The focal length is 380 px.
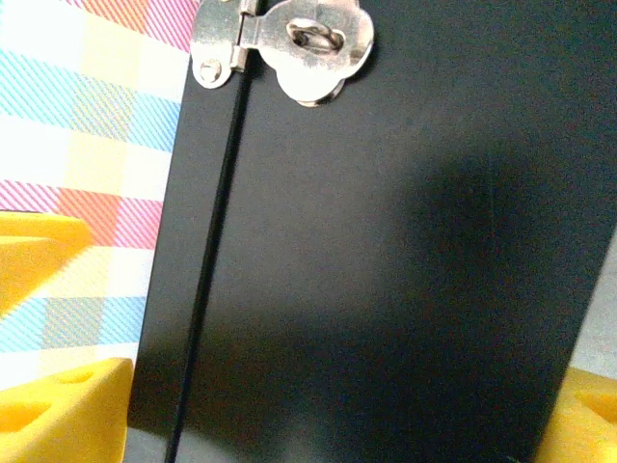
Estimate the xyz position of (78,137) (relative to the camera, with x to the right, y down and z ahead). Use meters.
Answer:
(-0.346, -0.146, 0.576)

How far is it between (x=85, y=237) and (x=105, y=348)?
1.752 feet

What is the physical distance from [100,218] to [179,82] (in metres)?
0.267

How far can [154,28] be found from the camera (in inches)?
24.15

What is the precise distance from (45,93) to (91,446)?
623 mm

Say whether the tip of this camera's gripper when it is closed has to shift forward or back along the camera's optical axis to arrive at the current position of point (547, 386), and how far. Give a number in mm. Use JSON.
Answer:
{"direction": "back", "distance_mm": 33}

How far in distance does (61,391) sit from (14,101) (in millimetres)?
611

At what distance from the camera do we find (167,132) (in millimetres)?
654

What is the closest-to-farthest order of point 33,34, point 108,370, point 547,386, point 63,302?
point 547,386 → point 108,370 → point 33,34 → point 63,302

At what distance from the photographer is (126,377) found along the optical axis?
86mm

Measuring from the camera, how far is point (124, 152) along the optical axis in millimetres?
619

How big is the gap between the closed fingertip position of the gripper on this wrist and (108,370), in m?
0.046

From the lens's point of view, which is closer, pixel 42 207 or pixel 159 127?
pixel 42 207

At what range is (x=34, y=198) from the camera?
1.821 feet

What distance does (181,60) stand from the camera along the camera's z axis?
2.123 feet

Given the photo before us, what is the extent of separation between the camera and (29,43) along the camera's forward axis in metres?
0.521

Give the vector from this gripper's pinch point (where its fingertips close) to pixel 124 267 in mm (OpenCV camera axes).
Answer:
(-311, 25, 559)

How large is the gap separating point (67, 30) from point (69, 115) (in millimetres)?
119

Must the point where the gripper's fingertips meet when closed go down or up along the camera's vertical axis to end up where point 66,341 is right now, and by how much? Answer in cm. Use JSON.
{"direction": "down", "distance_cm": 14.4}

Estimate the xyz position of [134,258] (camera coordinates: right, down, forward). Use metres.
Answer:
(-0.296, 0.044, 0.659)

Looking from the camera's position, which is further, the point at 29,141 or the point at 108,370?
the point at 29,141

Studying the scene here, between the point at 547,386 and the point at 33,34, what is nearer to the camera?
the point at 547,386

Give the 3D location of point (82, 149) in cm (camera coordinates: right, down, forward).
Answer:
(-34.3, -12.8, 58.1)

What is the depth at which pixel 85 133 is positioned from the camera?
1.903 ft

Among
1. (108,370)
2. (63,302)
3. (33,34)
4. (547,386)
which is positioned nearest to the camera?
(547,386)

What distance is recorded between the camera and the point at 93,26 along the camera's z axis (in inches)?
22.12

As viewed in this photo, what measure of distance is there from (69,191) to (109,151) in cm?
8.6
